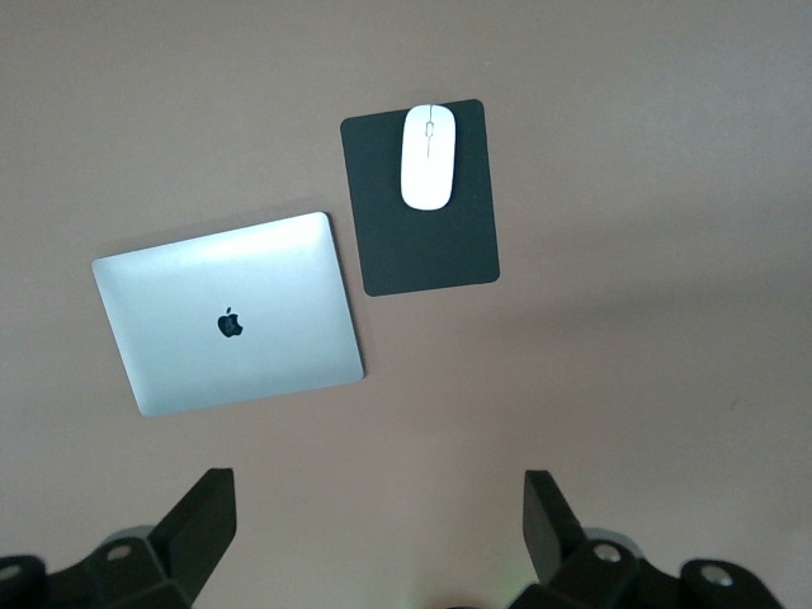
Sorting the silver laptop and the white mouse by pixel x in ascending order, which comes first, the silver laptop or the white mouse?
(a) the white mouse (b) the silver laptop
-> (b)
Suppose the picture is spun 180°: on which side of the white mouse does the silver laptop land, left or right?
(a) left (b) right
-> (b)
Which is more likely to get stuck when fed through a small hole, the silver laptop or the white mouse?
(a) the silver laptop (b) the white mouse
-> (a)
